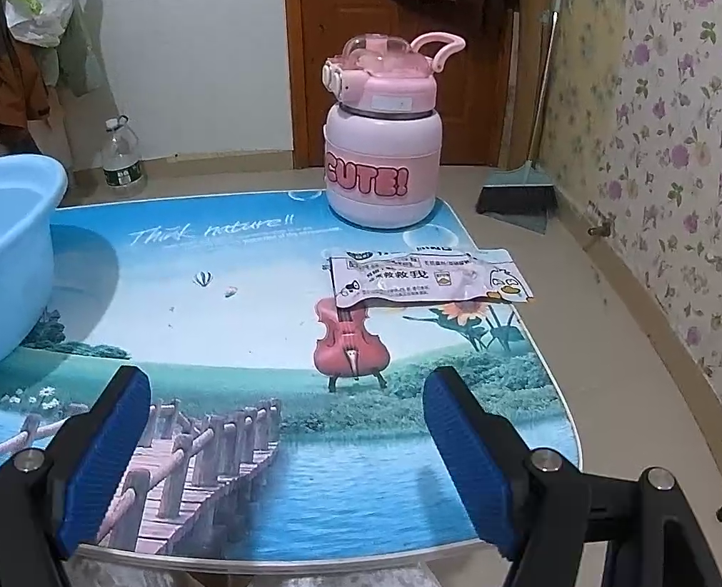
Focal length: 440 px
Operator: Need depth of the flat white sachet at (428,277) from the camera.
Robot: 31.6 cm
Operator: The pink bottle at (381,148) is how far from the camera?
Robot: 33.5 cm
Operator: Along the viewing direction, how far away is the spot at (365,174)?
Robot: 34.9 cm
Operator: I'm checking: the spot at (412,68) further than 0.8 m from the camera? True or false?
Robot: false
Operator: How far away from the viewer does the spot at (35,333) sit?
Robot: 25.5 cm
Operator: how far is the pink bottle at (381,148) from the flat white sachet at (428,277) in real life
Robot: 10.9 cm
